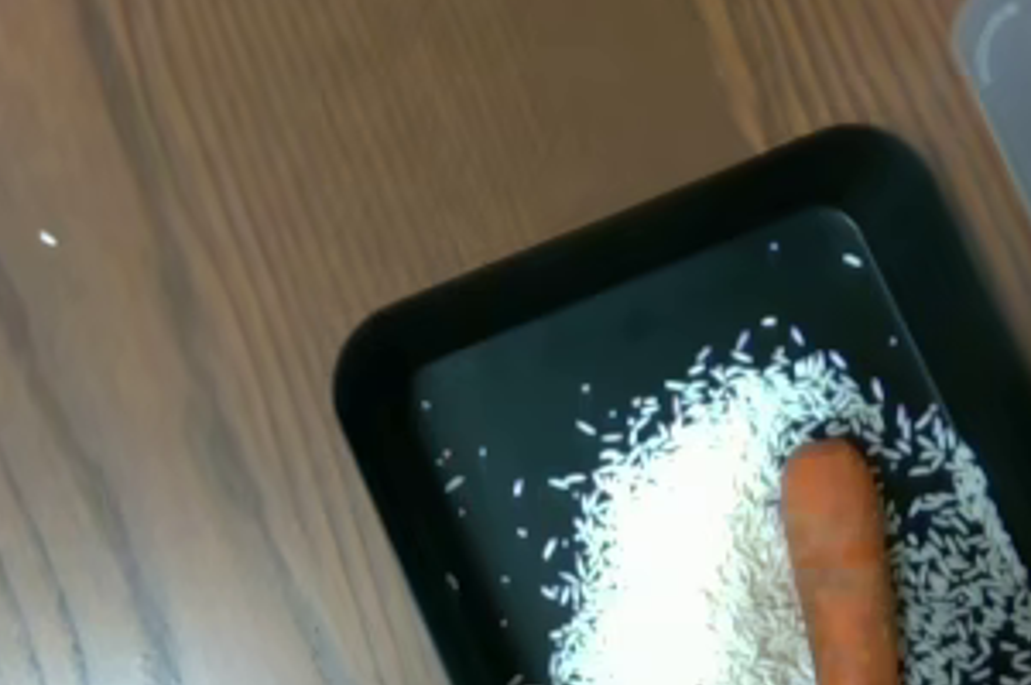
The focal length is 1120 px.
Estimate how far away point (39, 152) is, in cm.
35.7
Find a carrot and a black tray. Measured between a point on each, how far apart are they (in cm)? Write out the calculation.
Carrot: at (834, 505), depth ≈ 32.6 cm
Black tray: at (553, 333), depth ≈ 35.4 cm
Difference across the image ≈ 9.8 cm
Depth difference = 35.4 − 32.6 = 2.8 cm
Distance = √(difference across the image² + depth difference²) = √(9.8² + 2.8²) = 10.2 cm
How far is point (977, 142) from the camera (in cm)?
37.1
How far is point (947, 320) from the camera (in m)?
0.352
